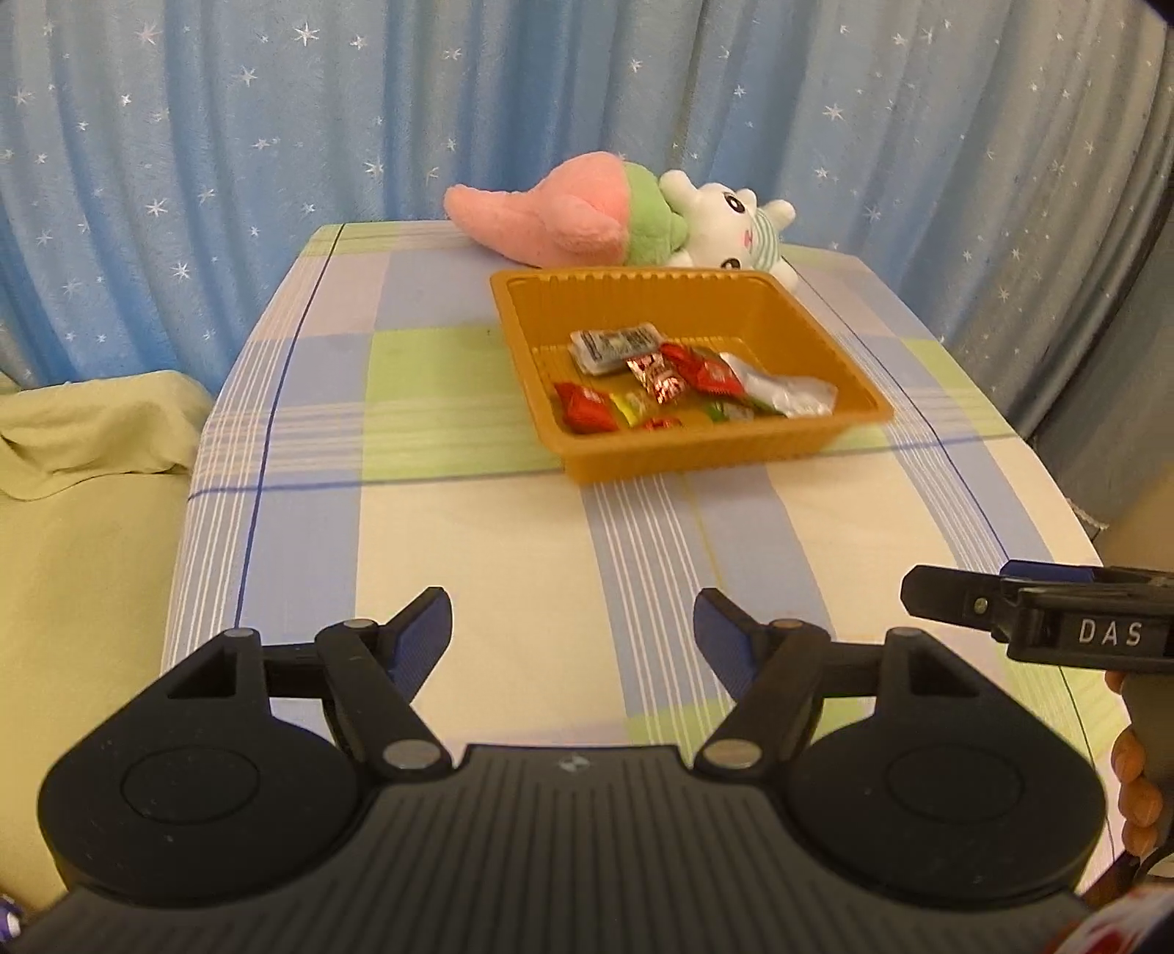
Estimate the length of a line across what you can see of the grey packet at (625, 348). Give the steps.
Real size ≈ 7.5 cm
Opposite edges: (572, 355), (659, 345)
Apparent size = sqrt((659 - 572)^2 + (355 - 345)^2) = 88 px
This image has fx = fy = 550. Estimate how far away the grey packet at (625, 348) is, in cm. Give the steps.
Distance = focal length * real size / apparent size = 550 * 7.5 / 88 = 46.9 cm
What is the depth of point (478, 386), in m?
0.430
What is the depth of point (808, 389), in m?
0.401
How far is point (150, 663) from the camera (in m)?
0.516
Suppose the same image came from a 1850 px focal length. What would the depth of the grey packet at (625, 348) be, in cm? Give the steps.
Distance = focal length * real size / apparent size = 1850 * 7.5 / 88 = 157.7 cm
